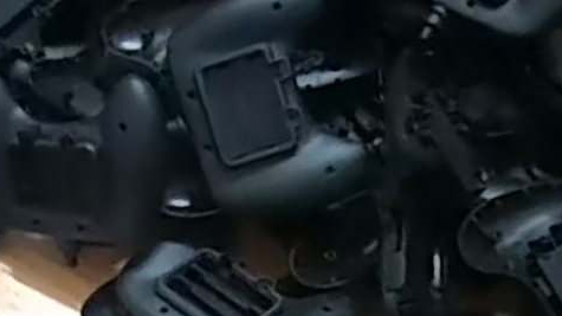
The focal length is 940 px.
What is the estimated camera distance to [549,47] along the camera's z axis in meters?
0.56

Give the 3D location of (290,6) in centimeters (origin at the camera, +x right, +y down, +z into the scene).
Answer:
(0.5, -8.1, 50.3)

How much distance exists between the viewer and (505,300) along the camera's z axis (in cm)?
58.2

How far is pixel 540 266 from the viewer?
0.52 meters

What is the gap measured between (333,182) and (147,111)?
0.11 m

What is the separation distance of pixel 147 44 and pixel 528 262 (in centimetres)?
23.8

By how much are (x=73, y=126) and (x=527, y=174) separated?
26.7 cm

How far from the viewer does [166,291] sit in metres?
0.51

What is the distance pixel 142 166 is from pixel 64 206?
0.05 m

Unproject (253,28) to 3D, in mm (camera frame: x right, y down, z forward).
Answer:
(-14, -69, 502)

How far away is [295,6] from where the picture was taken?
0.50 m

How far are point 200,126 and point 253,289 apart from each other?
0.09 metres

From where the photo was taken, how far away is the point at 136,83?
48.8 centimetres

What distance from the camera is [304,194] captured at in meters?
0.51

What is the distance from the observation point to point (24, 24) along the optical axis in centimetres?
54.5

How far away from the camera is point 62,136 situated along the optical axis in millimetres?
498

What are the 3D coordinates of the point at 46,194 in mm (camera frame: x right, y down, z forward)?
(-128, 20, 508)
